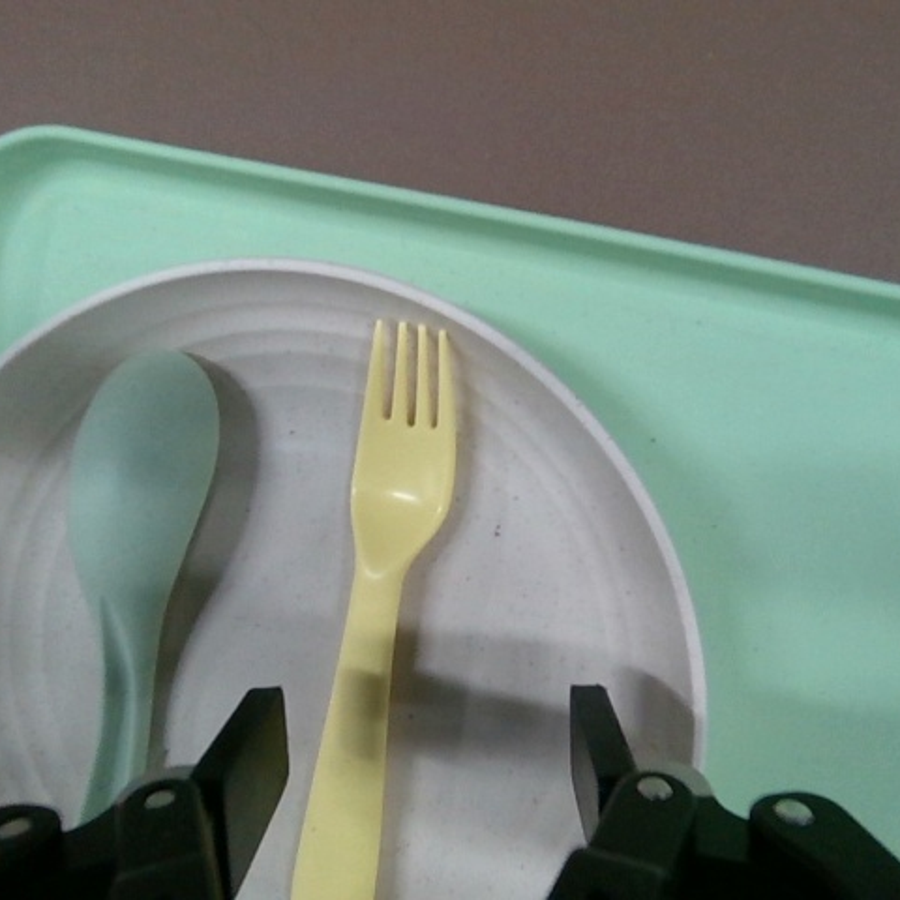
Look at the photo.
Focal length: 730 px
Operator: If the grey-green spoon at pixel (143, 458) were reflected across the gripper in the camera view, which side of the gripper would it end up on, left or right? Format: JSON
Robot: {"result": "right"}
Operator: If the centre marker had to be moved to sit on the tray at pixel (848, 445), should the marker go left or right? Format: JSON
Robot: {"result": "right"}
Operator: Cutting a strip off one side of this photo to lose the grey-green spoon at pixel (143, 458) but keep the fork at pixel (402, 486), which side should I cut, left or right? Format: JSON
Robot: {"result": "left"}
